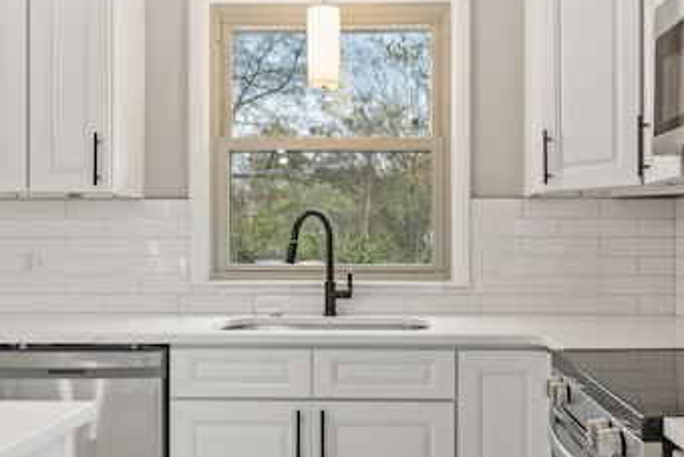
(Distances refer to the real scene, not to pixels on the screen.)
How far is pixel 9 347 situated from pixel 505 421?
158cm

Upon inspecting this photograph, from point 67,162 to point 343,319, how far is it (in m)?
1.12

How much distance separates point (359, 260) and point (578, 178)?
100cm

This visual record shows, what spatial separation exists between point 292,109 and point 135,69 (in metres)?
0.62

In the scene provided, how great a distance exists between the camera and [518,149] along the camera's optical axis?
3343 mm

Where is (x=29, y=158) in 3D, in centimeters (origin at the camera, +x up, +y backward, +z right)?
(25, -312, -109)

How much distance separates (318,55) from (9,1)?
1.10 meters

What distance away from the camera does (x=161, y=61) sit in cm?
346

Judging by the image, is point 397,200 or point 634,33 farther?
point 397,200

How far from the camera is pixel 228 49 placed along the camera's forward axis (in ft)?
11.6

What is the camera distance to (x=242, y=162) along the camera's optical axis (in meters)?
3.53

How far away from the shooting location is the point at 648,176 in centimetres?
255

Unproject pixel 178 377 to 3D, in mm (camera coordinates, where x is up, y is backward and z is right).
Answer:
(-468, -2754, -512)

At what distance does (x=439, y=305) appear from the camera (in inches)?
131

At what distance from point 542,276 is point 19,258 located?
2.03 metres

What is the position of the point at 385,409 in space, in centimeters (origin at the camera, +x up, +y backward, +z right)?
(-56, -270, 14)

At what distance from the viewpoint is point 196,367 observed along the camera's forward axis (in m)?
2.75

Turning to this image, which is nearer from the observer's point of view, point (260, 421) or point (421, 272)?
point (260, 421)

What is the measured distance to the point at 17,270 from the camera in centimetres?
346

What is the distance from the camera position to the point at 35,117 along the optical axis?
312 cm

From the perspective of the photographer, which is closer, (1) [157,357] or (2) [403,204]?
(1) [157,357]
